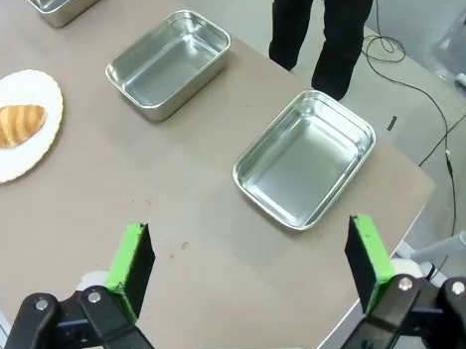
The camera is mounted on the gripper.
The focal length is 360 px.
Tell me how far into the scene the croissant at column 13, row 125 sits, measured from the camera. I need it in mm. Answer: 511mm.
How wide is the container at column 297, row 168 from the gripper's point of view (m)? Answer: 0.182m.
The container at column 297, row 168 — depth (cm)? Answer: 50.6cm.
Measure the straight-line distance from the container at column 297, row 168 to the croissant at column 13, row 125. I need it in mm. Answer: 455mm.
